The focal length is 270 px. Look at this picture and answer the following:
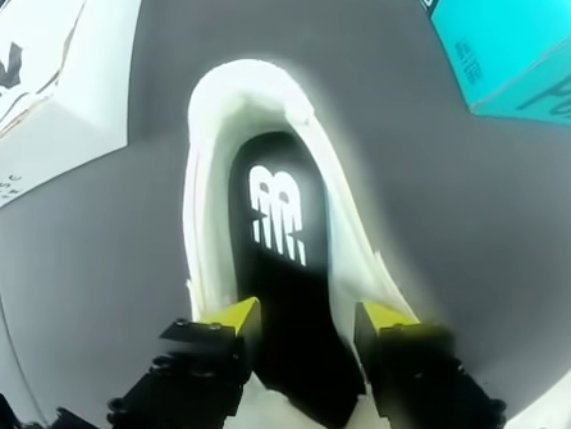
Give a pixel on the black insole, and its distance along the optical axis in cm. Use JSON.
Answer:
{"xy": [283, 240], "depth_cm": 15.7}

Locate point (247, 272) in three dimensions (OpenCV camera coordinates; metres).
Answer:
(-0.022, 0.033, 0.153)

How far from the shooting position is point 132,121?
0.21m

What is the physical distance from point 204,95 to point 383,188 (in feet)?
0.50

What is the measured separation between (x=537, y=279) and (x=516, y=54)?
0.23 meters

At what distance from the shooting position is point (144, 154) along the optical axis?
0.20 metres

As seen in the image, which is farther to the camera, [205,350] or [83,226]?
[83,226]

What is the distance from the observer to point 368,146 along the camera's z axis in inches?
8.00

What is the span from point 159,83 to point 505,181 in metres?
0.34

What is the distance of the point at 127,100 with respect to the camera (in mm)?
207

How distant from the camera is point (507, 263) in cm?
19.4

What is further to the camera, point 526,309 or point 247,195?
point 526,309

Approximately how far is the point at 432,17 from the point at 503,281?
290 millimetres

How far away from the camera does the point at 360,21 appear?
212 millimetres

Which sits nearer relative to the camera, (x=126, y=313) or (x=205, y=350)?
(x=205, y=350)

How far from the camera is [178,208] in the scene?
0.20 meters

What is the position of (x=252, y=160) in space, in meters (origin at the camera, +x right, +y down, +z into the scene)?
(-0.019, -0.031, 0.154)

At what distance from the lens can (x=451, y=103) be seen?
8.07 inches
